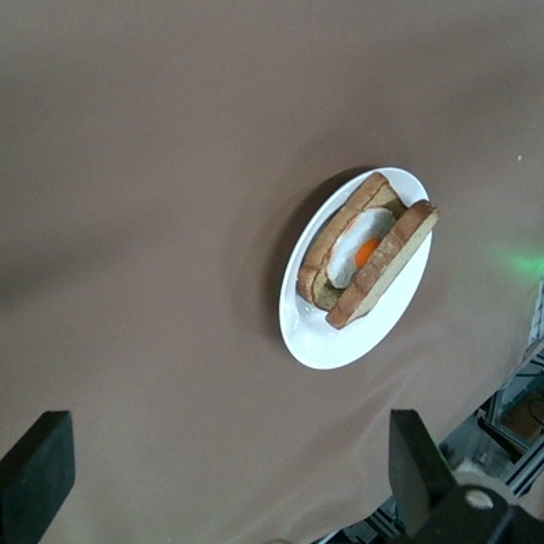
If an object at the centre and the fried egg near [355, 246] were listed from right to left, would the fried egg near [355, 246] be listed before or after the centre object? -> before
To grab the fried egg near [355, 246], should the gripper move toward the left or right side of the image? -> right
